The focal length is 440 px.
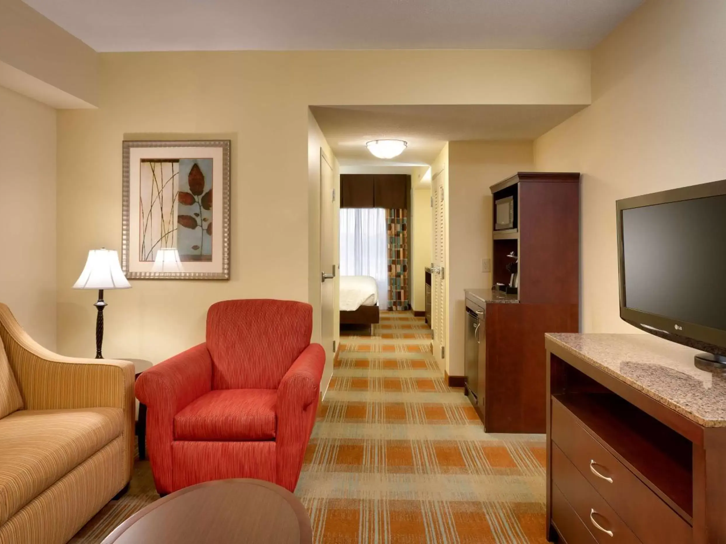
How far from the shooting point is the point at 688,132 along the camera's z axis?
1.94 m

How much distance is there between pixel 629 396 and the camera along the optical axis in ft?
4.24

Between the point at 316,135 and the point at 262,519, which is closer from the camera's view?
the point at 262,519

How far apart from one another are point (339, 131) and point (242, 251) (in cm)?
139

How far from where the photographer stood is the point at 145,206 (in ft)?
10.3

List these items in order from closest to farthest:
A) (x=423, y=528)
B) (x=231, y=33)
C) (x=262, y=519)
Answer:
(x=262, y=519), (x=423, y=528), (x=231, y=33)

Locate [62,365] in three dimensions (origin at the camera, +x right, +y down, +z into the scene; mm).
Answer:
(-1488, 465, 2312)

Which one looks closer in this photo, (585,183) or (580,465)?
(580,465)

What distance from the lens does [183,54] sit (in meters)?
3.11

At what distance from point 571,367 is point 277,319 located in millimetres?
1696

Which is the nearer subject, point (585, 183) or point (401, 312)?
point (585, 183)

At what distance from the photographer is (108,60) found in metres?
3.15

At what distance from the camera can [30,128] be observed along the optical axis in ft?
9.69

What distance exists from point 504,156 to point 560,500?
298 centimetres

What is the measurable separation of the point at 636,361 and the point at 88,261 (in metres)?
2.90

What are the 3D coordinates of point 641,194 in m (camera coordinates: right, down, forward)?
(1.42, -0.39, 2.17)

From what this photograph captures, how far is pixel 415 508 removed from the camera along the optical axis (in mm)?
2195

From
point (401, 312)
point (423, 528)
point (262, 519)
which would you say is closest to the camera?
point (262, 519)

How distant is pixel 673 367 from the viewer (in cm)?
140

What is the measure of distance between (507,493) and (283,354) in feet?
4.84

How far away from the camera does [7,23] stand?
2443mm

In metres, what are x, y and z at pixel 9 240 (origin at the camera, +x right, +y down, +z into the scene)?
(-2.11, -0.19, 2.81)

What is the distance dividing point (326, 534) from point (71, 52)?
3163 millimetres
